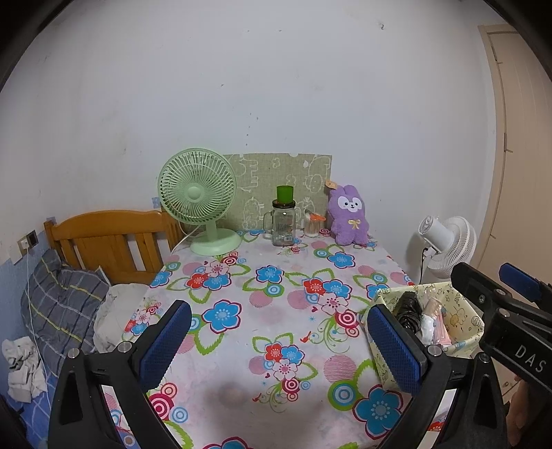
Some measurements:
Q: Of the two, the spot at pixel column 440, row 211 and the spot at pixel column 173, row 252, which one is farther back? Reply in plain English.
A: The spot at pixel column 440, row 211 is the farther one.
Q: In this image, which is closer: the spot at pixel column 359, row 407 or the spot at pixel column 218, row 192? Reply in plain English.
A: That would be the spot at pixel column 359, row 407.
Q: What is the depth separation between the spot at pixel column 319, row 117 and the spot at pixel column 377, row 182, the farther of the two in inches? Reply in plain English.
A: Something like 4.6 inches.
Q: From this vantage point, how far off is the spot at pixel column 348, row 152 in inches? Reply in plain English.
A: Its depth is about 27.3 inches.
